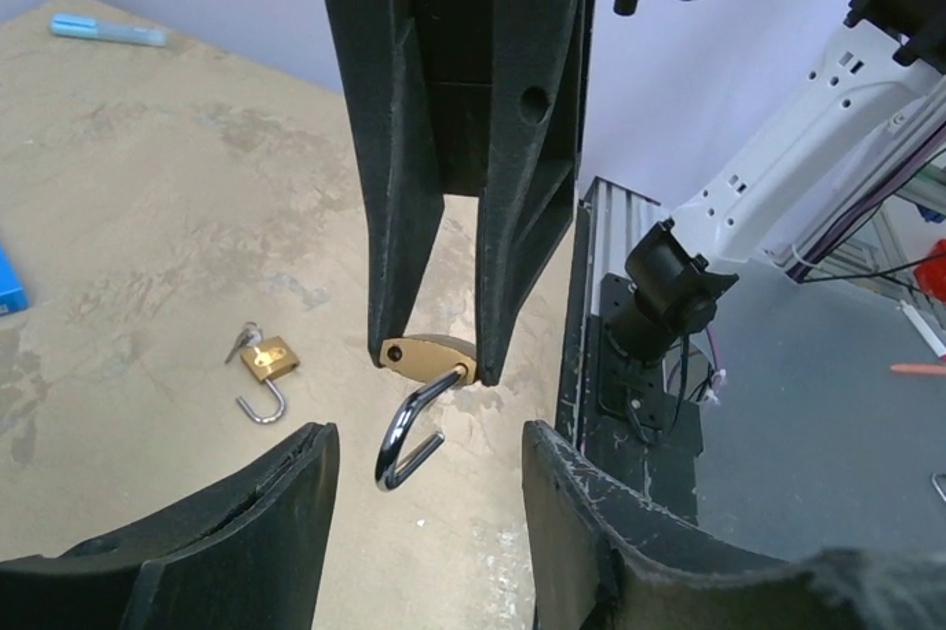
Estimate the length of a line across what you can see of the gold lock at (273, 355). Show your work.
Actual size ~ 3.6 cm
Edges: (248, 368), (289, 349)
Size in the image = sqrt((289 - 248)**2 + (368 - 349)**2) = 45 px
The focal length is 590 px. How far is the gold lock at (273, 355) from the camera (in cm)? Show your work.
Depth = focal length * actual size / size in the image = 590 * 3.6 / 45 = 47.2 cm
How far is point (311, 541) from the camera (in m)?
0.117
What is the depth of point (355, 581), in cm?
40.4
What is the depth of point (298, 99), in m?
0.743
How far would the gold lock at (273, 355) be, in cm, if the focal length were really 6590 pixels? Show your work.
Depth = focal length * actual size / size in the image = 6590 * 3.6 / 45 = 527.2 cm
